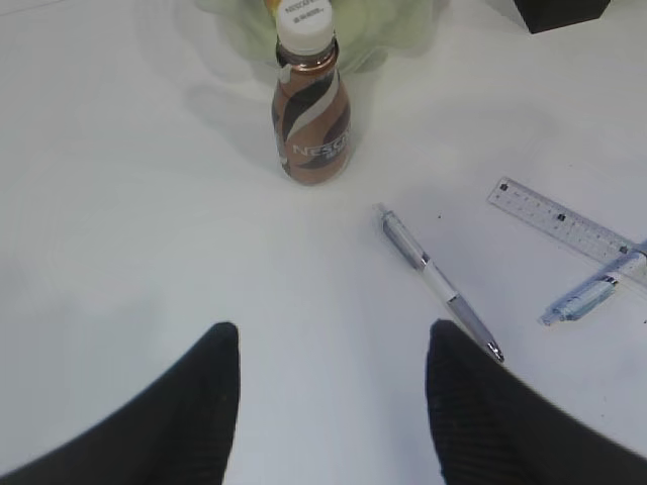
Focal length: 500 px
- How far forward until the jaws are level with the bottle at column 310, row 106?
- 22.5 centimetres.
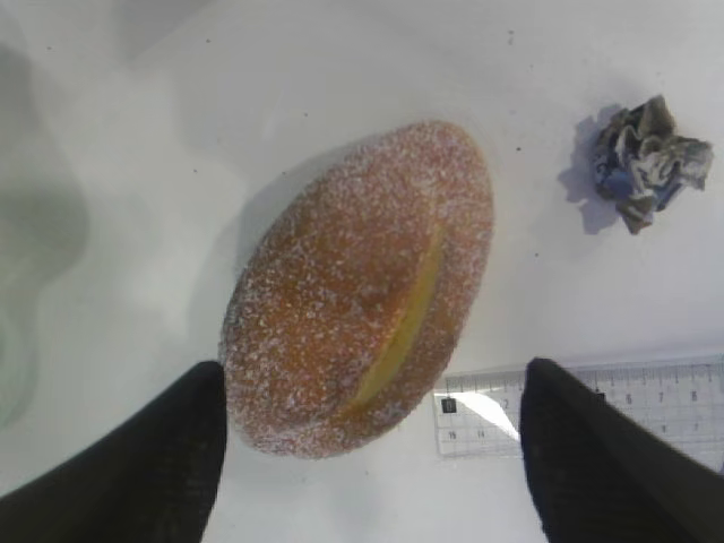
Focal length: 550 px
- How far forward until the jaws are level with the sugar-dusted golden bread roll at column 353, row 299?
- 2.2 centimetres.
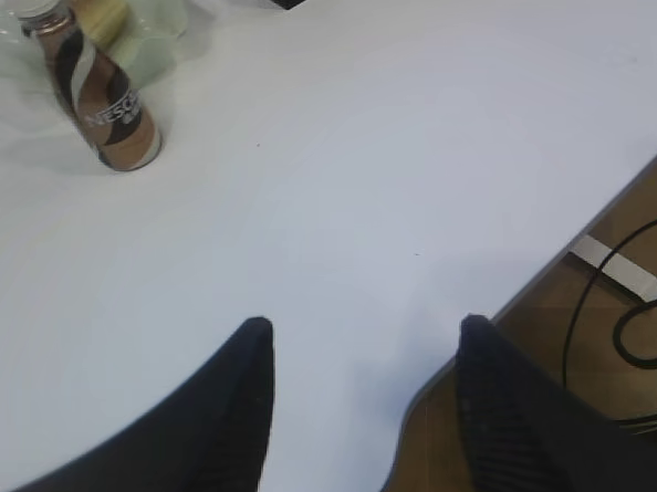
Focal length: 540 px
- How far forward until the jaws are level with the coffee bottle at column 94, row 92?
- 32.0 centimetres.
